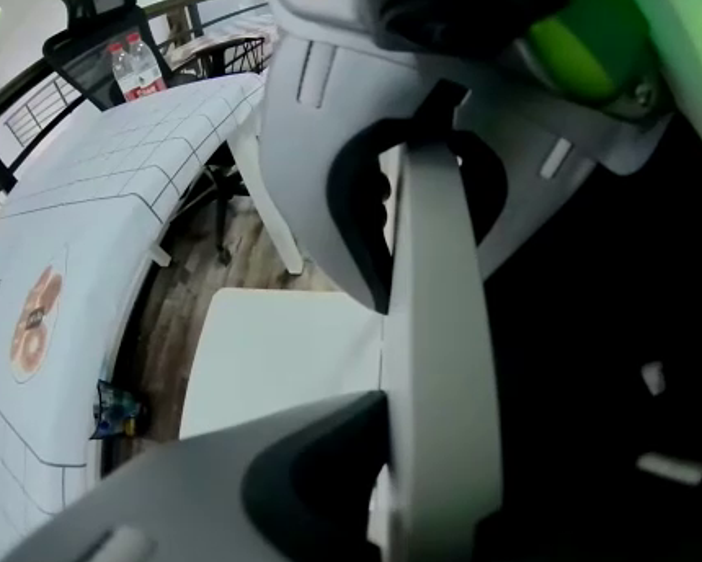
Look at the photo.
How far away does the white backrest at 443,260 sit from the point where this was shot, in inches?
2.0

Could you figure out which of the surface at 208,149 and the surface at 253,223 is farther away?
surface at 253,223

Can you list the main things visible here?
gripper, white panel, table with checked cloth, bottles, black mesh chair, wooden floor

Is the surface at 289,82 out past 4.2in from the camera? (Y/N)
N

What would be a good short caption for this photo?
Gripper closing on a white panel beside a table

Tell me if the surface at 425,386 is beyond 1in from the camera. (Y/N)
Y

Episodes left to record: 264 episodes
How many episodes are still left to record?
264 episodes

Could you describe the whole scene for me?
A grey gripper with black pads is around an upright white panel, with a flat white surface next to it. To the left is a table covered in a white cloth with dark grid lines, and beyond it are a black mesh chair and two bottles with red caps. The floor looks like wooden planks, and the right side of the view is mostly dark.

